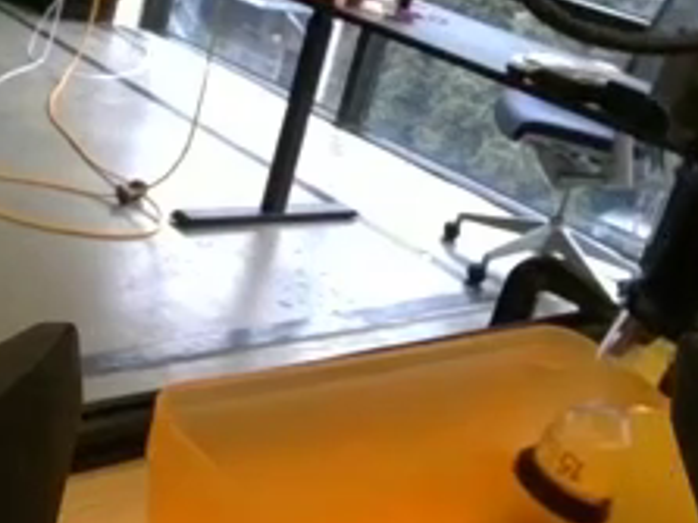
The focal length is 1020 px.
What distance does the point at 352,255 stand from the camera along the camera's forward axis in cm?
312.9

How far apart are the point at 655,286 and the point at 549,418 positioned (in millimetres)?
94

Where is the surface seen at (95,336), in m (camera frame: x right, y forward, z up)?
(-0.563, 2.218, -0.164)

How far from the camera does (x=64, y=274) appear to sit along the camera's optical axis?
2446 mm

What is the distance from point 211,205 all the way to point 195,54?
180.8cm

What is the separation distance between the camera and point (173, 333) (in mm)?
2345

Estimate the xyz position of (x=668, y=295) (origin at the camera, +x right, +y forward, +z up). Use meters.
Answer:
(0.135, 0.444, -0.014)

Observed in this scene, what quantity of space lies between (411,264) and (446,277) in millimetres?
113

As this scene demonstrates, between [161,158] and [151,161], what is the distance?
60mm

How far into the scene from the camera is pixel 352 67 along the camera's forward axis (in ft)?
13.906

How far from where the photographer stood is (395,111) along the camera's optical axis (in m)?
4.122

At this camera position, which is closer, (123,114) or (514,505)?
(514,505)

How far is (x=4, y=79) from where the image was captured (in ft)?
12.276

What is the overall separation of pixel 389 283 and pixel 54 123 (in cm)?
132.8

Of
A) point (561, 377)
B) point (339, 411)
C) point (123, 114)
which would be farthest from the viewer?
point (123, 114)

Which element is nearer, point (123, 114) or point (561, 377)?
point (561, 377)

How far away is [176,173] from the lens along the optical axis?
10.909ft

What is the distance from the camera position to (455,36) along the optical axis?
240.3 cm

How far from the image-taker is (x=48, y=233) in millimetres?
2620

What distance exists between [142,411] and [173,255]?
7.673ft

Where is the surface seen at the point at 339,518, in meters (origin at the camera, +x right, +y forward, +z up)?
(-0.005, 0.426, -0.105)

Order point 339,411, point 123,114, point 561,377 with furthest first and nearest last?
1. point 123,114
2. point 561,377
3. point 339,411
